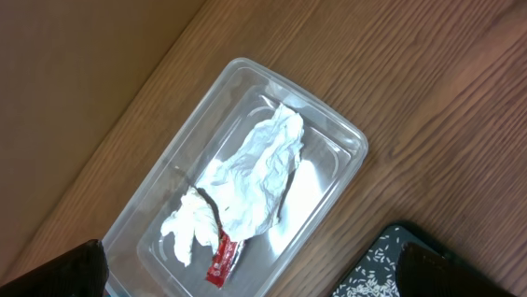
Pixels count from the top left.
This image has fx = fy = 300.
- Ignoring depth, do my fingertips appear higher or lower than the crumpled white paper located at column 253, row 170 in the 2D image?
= lower
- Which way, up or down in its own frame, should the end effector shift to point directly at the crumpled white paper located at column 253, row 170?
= down
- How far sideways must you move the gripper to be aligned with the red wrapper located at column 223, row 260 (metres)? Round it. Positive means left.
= +0.04
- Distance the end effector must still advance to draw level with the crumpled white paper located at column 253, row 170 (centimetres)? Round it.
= 26
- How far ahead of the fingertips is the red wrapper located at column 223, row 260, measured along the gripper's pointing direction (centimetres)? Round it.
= 22
